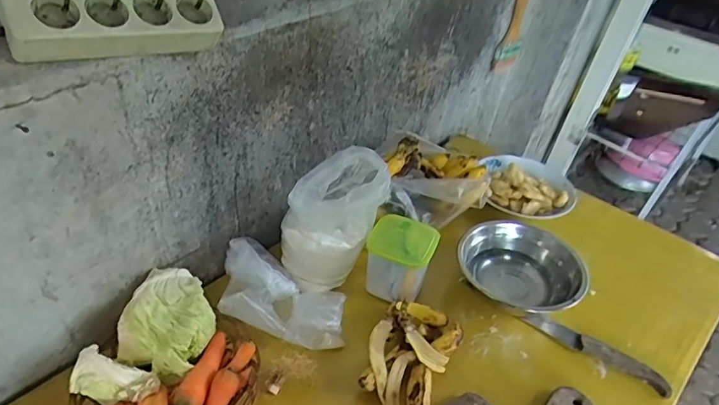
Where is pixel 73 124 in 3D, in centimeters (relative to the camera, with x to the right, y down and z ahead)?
(-29.2, -7.9, 49.1)

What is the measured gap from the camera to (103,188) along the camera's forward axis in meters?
0.555

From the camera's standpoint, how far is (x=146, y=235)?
2.104ft

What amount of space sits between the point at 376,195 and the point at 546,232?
32.8 cm

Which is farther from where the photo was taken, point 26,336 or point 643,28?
point 643,28

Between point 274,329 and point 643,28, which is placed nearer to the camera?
point 274,329

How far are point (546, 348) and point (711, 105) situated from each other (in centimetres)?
120.8

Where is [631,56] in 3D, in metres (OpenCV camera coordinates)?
(0.720, -0.387, 1.367)

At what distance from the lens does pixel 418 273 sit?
0.744 meters

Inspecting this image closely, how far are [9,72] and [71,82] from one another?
0.167 ft

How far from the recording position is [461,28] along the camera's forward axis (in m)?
1.002

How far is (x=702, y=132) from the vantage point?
6.686ft

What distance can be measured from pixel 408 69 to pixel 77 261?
0.641 metres

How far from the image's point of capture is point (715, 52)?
1.595 meters

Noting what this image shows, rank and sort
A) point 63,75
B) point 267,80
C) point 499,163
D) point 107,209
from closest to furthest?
1. point 63,75
2. point 107,209
3. point 267,80
4. point 499,163

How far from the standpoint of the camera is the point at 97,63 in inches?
19.06

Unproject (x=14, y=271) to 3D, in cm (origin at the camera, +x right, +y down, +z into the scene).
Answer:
(-38.2, 7.6, 52.3)

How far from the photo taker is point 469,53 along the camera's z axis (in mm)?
1087

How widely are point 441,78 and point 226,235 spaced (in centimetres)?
55.7

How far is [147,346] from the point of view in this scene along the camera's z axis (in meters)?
0.587

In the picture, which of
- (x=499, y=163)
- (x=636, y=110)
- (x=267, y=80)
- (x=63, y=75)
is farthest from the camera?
(x=636, y=110)

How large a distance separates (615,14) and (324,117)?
93.5 centimetres

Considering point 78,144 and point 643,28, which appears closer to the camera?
point 78,144
